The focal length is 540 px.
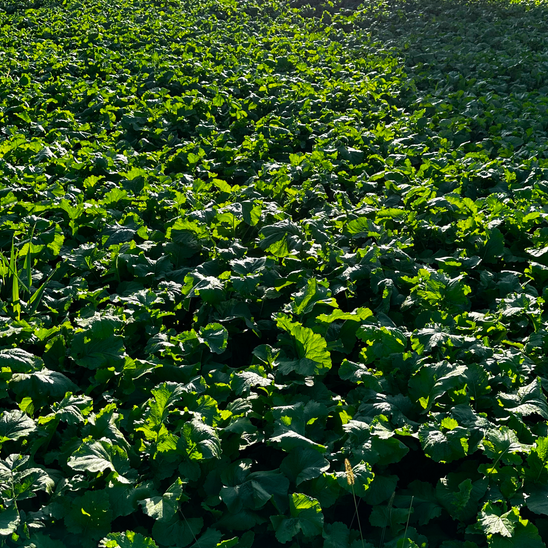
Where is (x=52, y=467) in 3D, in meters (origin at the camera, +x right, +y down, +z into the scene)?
(-1.00, 0.87, 2.41)

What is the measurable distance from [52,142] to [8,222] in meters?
2.27

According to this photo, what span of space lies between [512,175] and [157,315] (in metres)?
3.59

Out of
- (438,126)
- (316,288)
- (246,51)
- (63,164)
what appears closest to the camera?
(316,288)

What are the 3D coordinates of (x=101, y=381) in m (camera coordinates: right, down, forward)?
(-0.88, 0.54, 2.72)

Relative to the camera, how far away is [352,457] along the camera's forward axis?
229 cm

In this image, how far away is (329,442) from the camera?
7.95 ft

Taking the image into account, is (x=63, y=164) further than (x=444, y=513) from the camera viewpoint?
Yes

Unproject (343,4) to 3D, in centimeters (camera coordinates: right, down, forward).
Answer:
(202, -784, 1556)

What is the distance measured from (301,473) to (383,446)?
38 cm

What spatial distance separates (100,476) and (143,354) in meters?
0.94

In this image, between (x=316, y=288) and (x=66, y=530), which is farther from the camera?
(x=316, y=288)

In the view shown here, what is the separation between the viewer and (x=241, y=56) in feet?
31.8

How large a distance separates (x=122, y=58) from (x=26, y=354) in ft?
25.7

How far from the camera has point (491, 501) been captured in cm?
213

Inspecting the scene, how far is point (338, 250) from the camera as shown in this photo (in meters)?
3.73

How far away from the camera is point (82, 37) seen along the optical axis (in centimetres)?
1057

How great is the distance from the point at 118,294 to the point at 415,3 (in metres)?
15.1

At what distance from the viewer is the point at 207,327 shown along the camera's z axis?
2885 mm

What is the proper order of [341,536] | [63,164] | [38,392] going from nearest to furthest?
[341,536], [38,392], [63,164]

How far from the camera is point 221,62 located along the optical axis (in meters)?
9.22

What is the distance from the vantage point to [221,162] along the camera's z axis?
5577 millimetres
